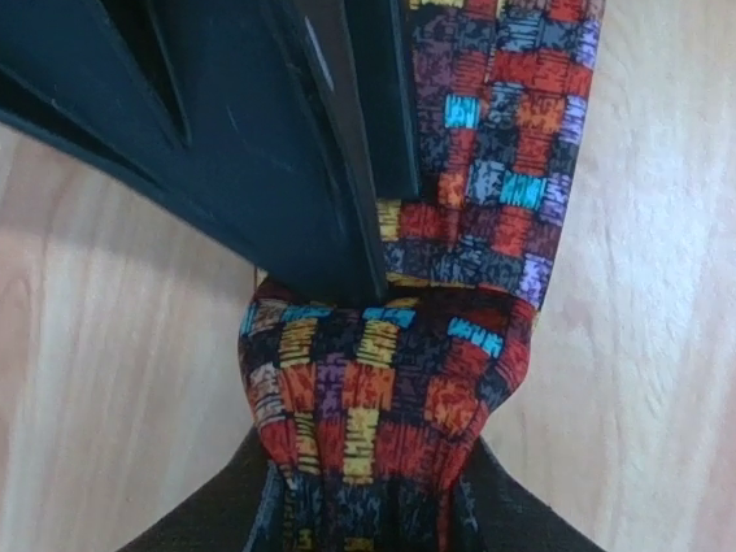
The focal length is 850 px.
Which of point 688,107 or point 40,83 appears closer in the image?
point 40,83

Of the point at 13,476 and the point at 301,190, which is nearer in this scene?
the point at 301,190

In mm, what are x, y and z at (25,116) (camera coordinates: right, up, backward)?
(-44, 20, -108)

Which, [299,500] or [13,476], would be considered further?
[13,476]

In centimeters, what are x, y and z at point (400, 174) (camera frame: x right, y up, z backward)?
(0.5, 1.6, -13.5)

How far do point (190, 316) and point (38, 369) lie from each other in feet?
0.106

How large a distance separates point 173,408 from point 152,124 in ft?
0.235

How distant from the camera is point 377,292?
12.2 centimetres

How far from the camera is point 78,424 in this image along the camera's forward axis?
0.162 metres

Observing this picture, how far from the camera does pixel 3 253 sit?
0.550ft

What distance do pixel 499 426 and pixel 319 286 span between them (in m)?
0.050

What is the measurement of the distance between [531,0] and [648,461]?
8.2cm

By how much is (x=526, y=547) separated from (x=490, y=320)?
1.73 inches

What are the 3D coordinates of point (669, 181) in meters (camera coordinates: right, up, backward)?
(0.055, 0.017, -0.153)

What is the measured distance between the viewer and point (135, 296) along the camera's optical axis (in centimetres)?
16.3

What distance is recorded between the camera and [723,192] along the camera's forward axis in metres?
0.152

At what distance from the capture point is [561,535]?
0.290ft

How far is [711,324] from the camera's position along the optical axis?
15.0 cm

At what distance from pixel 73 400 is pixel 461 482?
8.9 cm

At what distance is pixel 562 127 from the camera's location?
135 millimetres

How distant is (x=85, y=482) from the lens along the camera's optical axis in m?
0.161
